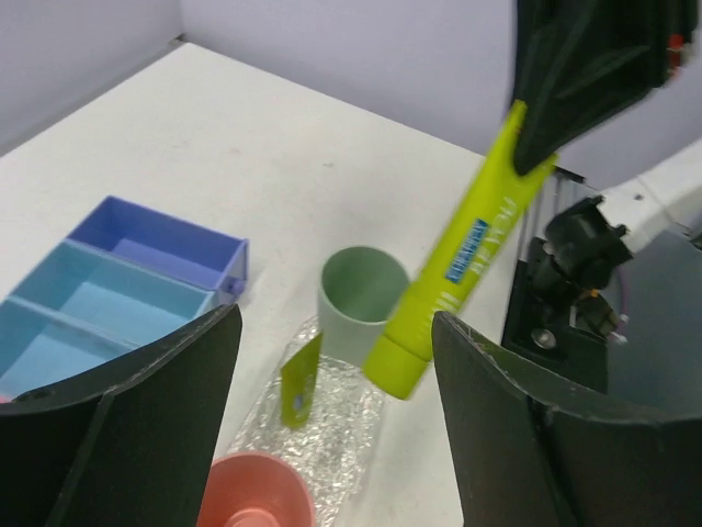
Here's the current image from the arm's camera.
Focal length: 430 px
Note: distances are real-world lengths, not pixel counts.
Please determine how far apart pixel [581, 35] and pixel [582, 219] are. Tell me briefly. About 34.0 cm, straight-line.
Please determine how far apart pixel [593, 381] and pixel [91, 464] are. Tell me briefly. About 58.0 cm, straight-line.
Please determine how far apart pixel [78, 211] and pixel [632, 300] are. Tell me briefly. About 76.8 cm, straight-line.
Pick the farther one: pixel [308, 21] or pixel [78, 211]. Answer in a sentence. I'd go with pixel [308, 21].
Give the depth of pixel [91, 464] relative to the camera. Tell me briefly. Looks like 6.6 cm.
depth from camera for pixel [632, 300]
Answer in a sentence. It's 62.2 cm away.
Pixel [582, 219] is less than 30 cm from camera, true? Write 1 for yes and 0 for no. 0
